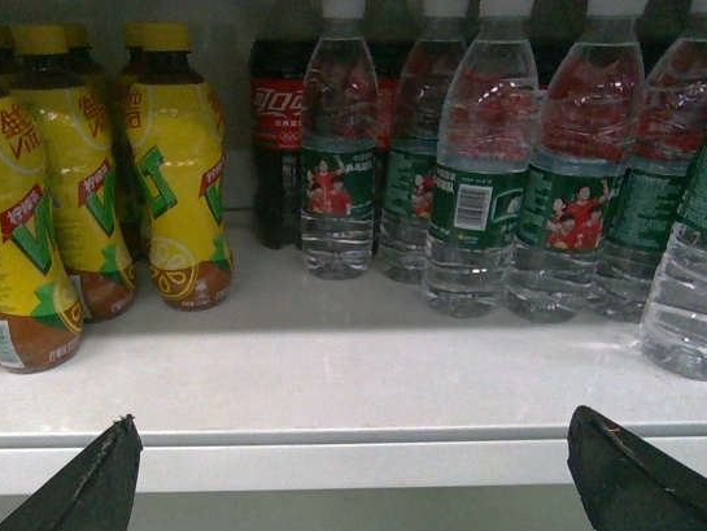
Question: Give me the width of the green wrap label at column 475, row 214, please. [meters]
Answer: Probably around 0.058 m.

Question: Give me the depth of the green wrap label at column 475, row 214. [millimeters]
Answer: It's about 366 mm away.

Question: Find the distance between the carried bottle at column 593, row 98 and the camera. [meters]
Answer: Roughly 0.326 m.

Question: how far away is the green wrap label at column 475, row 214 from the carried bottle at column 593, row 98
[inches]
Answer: Roughly 3.9 in.

